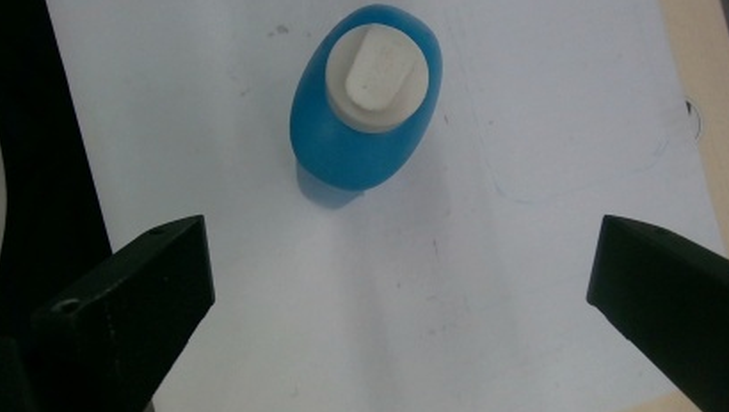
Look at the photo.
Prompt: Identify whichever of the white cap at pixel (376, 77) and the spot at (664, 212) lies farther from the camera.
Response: the spot at (664, 212)

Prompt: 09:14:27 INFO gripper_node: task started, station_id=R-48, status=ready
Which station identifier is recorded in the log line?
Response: Station R-48

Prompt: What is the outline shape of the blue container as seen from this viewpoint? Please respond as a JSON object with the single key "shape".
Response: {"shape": "oval"}

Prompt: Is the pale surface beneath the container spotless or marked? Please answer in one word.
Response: Marked

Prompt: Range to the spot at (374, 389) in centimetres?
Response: 30.4 cm

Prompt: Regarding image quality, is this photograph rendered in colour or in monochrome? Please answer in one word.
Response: Colour

